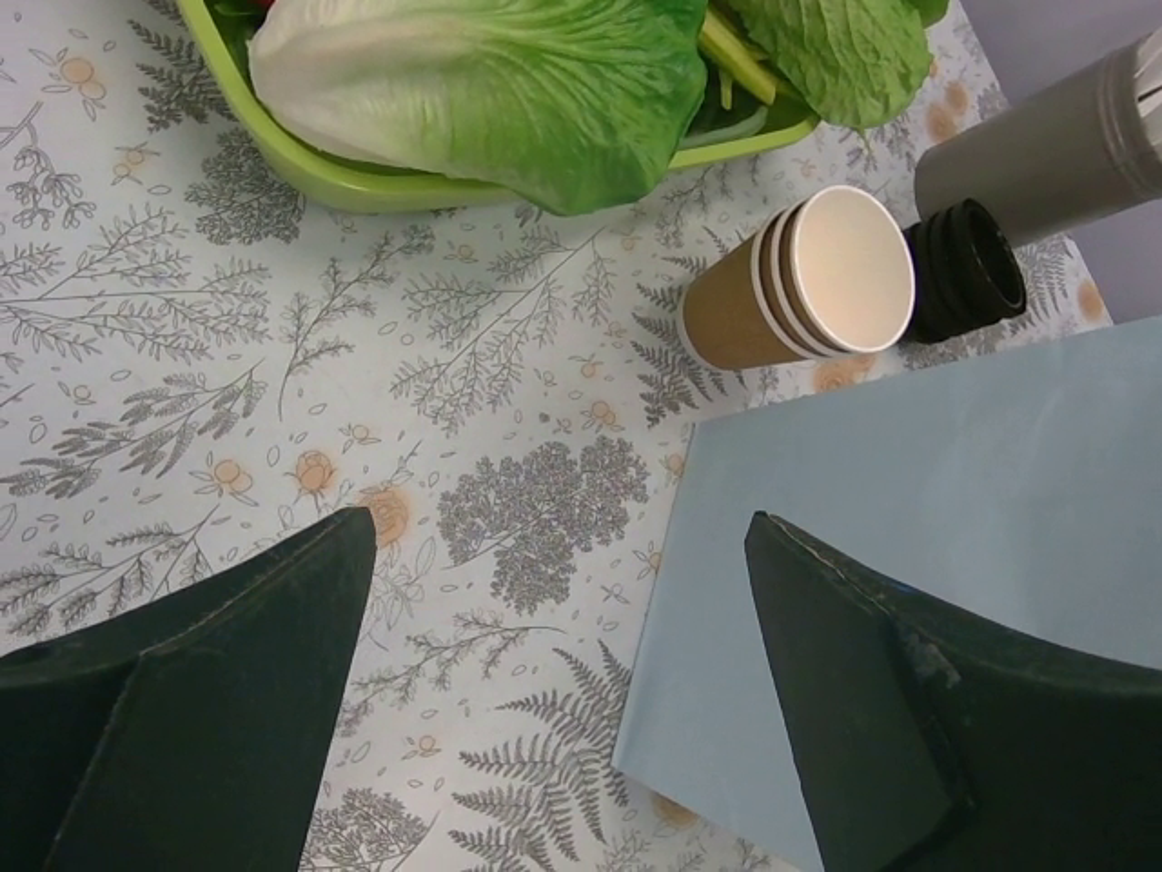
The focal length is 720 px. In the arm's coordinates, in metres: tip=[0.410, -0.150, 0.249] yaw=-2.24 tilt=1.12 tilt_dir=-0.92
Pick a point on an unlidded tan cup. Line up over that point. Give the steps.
Unlidded tan cup: at (821, 286)
Going straight down, the gripper lands at: (356, 553)
Gap right in the image ≈ 0.195 m
Gap up in the image ≈ 0.130 m
Image right, in the arm's axes = (cos(yaw), sin(yaw)) = (cos(-2.24), sin(-2.24)) = (-0.620, -0.784)
Image up, in the arm's axes = (-sin(yaw), cos(yaw)) = (0.784, -0.620)
Move = gap right * image right + gap up * image up = 0.195 * (-0.620, -0.784) + 0.130 * (0.784, -0.620) = (-0.019, -0.233) m
Target = tip + move = (0.410, -0.150) + (-0.019, -0.233) = (0.391, -0.383) m
Distance to move = sqrt((-0.019)^2 + (-0.233)^2) = 0.234 m
Lined up to begin with (within 0.02 m)? 0.234 >= 0.02, so no
